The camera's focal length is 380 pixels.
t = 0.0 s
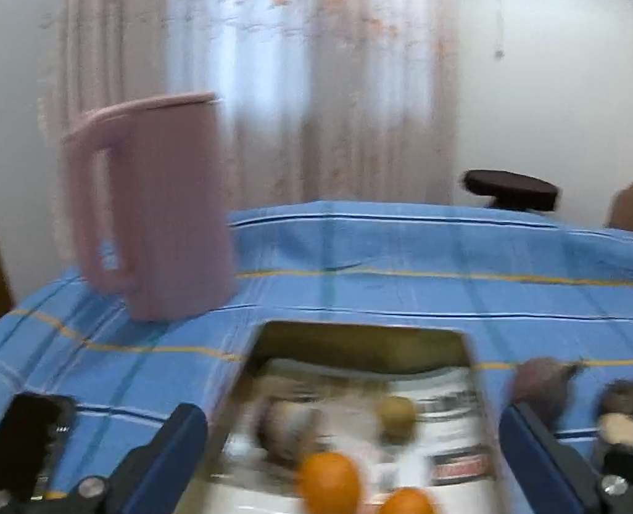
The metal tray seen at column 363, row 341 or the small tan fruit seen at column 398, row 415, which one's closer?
the small tan fruit
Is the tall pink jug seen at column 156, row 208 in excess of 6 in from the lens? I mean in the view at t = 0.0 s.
yes
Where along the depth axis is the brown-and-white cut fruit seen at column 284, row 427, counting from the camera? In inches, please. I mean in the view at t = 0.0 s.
7.5 in
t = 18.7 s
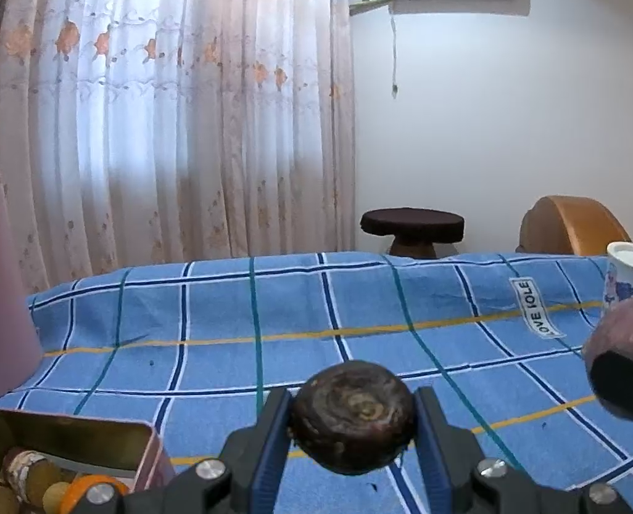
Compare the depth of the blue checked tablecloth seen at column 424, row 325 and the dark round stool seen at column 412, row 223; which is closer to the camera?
the blue checked tablecloth
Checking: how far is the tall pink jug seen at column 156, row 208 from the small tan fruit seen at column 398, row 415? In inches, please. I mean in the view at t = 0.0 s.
10.3 in
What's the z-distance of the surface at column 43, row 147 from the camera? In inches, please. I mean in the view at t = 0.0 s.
25.5 in
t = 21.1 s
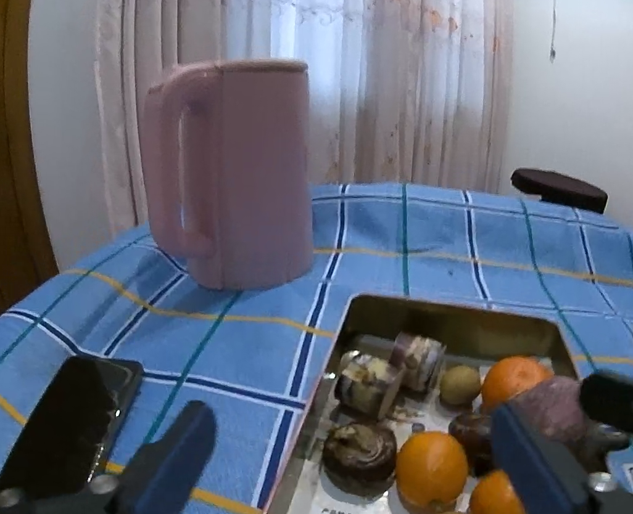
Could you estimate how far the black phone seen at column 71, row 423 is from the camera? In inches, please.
7.4 in
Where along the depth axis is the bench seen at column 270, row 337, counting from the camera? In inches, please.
11.2 in
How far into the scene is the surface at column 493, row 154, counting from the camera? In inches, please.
87.9 in
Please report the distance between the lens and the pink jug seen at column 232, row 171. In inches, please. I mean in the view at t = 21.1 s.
12.5 in
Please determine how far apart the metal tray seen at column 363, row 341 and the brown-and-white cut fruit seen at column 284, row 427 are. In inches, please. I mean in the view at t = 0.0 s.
3.6 in
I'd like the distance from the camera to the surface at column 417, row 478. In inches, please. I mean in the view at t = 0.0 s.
7.1 in
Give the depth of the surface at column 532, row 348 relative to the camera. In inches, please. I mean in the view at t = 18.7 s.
12.7 in
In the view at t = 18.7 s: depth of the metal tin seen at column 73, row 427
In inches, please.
7.1 in
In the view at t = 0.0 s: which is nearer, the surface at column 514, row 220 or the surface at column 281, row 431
the surface at column 281, row 431
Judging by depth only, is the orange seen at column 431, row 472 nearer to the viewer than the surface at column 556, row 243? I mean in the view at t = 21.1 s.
yes
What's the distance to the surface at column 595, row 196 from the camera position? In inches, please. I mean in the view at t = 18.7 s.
78.7 in
